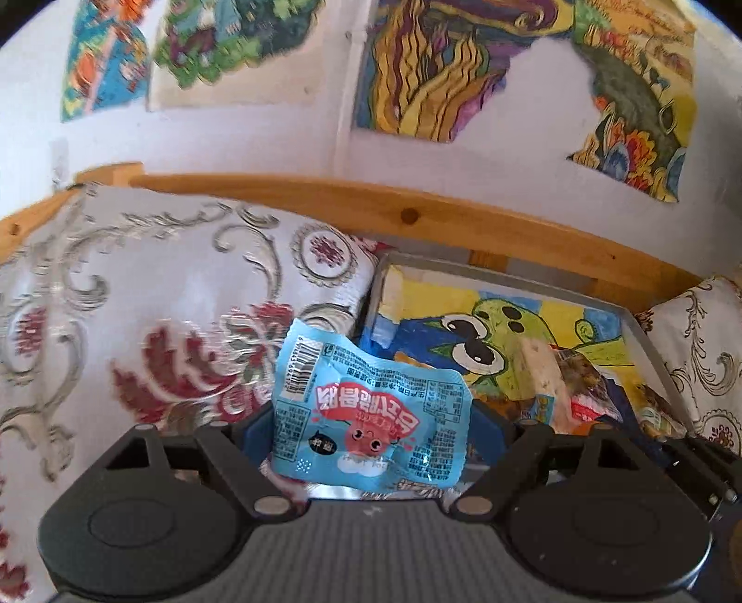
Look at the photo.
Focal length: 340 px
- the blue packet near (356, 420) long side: 3.2in
